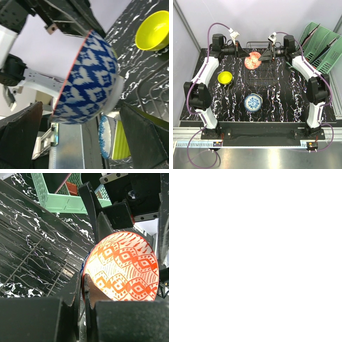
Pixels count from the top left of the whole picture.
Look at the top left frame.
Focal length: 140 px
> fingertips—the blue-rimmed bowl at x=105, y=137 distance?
32.2 cm
